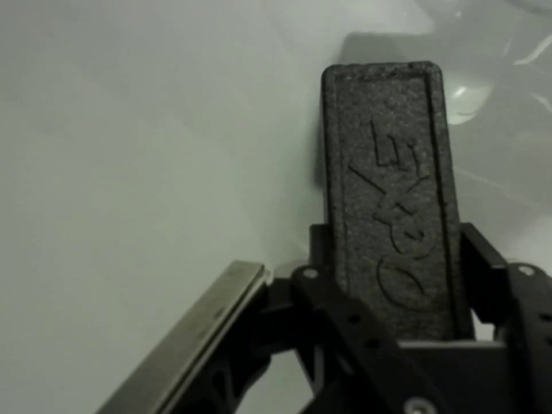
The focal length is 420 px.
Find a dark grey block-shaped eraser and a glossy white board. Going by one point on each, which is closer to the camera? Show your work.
Dark grey block-shaped eraser: at (391, 172), depth: about 15.5 cm
Glossy white board: at (126, 172), depth: about 23.6 cm
Depths: 15.5 < 23.6
Closer: dark grey block-shaped eraser
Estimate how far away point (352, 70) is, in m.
0.166
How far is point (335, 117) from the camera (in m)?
0.162
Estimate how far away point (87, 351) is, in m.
0.238
